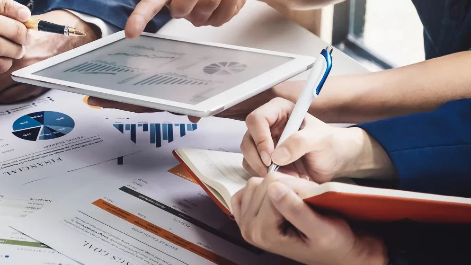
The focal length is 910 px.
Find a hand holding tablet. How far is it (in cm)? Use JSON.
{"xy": [167, 72], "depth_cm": 88.4}
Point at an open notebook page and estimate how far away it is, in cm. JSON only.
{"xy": [217, 169], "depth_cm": 81.3}
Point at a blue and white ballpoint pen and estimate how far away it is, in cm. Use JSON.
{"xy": [307, 96], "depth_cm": 79.9}
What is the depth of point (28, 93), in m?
1.011
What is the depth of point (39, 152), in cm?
90.0
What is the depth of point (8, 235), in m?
0.770
